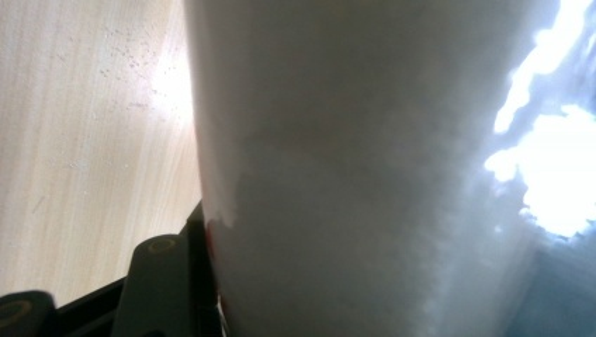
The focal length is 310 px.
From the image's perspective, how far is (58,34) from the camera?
0.450 feet

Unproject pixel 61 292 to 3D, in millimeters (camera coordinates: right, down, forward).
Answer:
(-140, 74, 179)

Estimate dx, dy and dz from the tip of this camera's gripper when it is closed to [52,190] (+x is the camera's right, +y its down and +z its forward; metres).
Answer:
(-0.134, 0.005, 0.043)

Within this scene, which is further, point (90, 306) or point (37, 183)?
point (37, 183)

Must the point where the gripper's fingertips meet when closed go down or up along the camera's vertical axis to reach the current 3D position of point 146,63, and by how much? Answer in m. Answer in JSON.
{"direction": "up", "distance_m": 0.076}

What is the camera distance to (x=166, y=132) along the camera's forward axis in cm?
25.0

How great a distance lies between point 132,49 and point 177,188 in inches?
5.62

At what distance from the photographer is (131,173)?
0.22 metres

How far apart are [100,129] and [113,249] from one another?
0.09 metres

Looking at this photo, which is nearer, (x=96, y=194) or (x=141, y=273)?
(x=141, y=273)

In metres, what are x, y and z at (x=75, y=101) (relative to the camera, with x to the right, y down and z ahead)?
(-0.114, -0.034, 0.155)

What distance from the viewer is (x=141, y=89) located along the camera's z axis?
8.04 inches

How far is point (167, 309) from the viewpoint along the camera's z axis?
5.4 cm

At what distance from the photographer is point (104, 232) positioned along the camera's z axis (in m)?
0.20

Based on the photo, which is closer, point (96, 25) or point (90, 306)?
point (90, 306)

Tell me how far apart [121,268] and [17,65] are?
0.537ft

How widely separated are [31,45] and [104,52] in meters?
0.04

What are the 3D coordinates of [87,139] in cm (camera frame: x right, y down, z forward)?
(-11.7, -1.6, 17.0)

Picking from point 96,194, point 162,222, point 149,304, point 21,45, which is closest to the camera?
point 149,304

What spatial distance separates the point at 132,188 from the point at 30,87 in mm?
104

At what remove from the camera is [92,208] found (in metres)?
0.19

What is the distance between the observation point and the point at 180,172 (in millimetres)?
292

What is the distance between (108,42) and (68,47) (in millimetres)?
27

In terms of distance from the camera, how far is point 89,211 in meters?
0.18

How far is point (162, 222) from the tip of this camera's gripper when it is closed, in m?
0.22

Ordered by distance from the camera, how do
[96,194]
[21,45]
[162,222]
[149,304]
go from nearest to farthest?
[149,304] → [21,45] → [96,194] → [162,222]

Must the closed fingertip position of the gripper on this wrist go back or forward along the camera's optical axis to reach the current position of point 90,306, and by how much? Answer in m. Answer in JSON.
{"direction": "back", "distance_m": 0.049}
